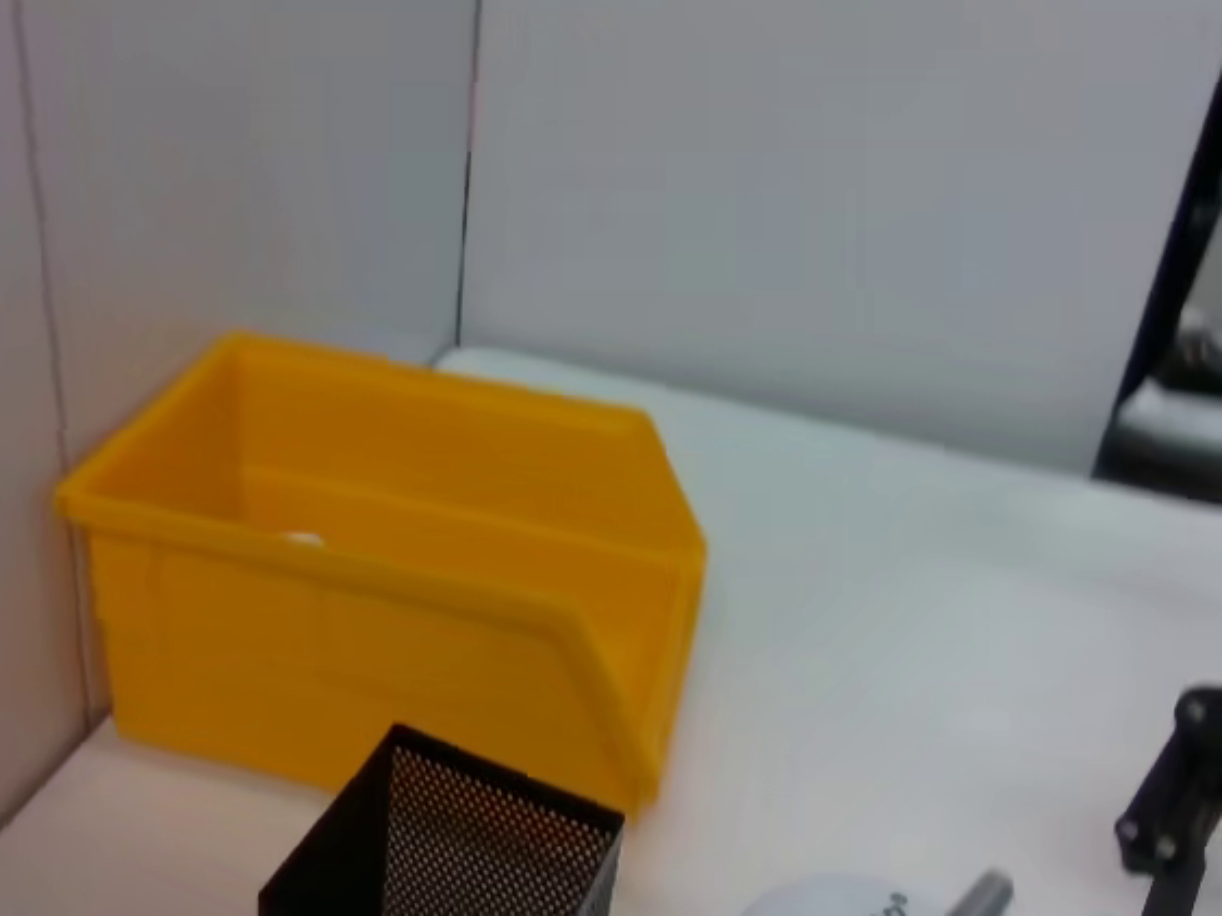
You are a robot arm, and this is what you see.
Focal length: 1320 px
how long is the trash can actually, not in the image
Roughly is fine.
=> About 24 cm
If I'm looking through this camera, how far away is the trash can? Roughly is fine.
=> About 44 cm
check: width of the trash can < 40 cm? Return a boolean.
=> True
